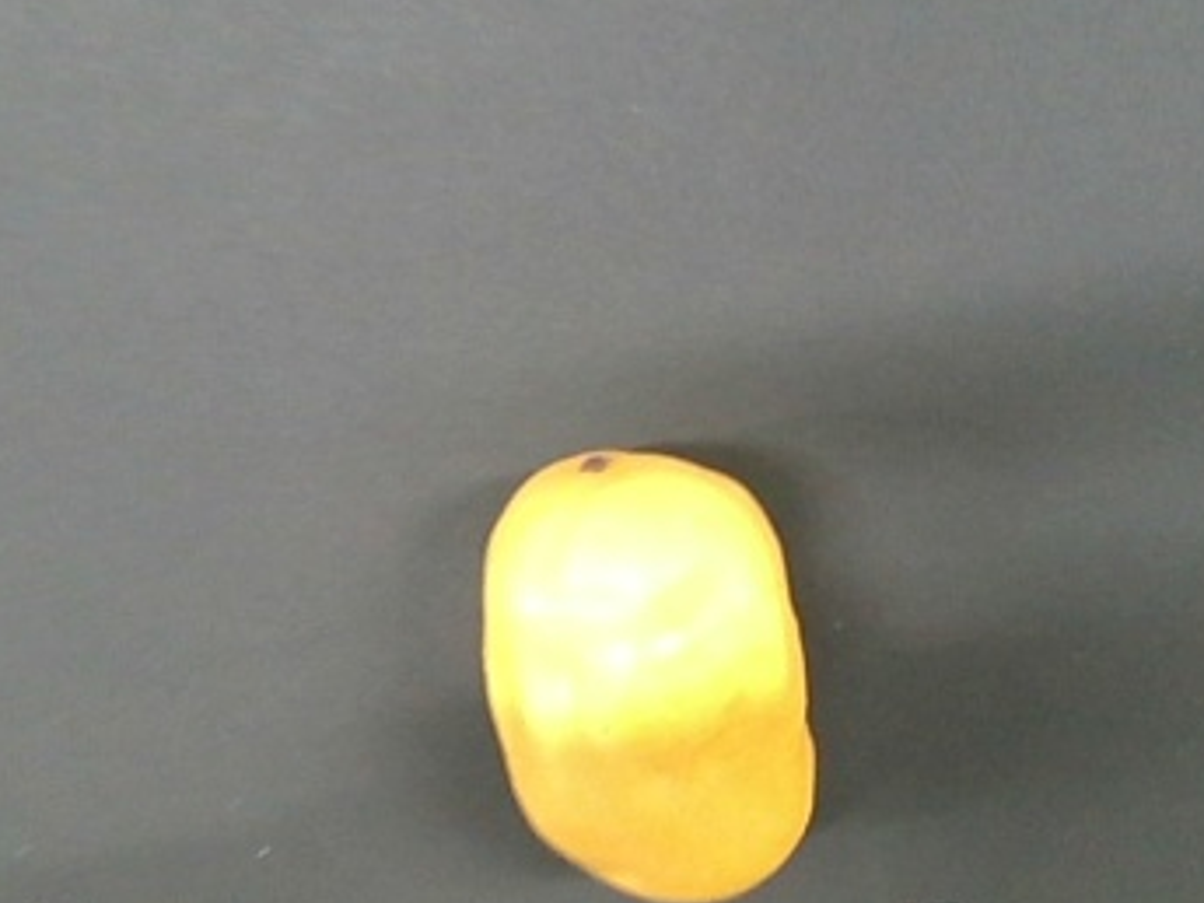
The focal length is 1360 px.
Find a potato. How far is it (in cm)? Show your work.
Location: (645, 673)
Opposite edges: (488, 692), (806, 665)
Apparent size = sqrt((806 - 488)^2 + (692 - 665)^2) = 319 px
Physical size: about 5.8 cm
Distance from the camera = focal length * physical size / apparent size = 1360 * 5.8 / 319 = 24.7 cm
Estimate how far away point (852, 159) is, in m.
0.263
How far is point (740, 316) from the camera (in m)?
0.271
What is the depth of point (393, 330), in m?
0.272
